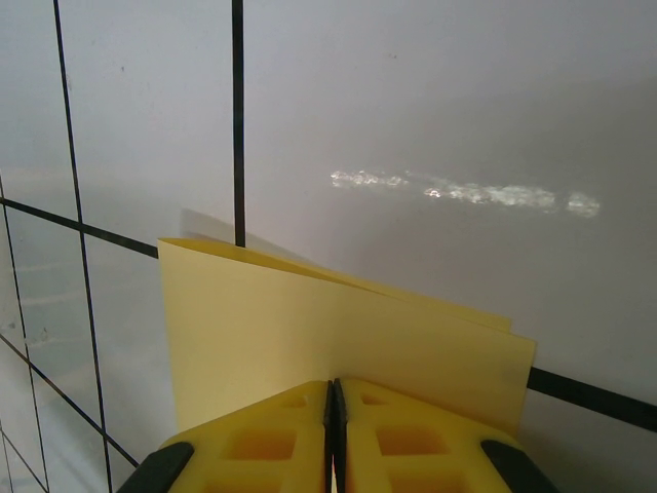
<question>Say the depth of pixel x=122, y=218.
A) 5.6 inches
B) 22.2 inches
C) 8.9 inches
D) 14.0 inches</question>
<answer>A) 5.6 inches</answer>
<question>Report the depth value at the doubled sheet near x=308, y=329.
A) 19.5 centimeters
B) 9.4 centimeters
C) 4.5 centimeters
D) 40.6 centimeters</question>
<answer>B) 9.4 centimeters</answer>
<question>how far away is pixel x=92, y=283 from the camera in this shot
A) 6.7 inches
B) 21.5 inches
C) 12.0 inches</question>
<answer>A) 6.7 inches</answer>
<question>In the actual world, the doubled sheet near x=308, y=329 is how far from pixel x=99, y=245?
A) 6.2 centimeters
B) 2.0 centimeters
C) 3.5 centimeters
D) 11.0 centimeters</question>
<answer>D) 11.0 centimeters</answer>
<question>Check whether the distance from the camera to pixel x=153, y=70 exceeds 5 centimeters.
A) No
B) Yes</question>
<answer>B) Yes</answer>
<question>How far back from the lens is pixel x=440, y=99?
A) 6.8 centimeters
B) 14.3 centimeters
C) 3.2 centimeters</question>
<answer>A) 6.8 centimeters</answer>
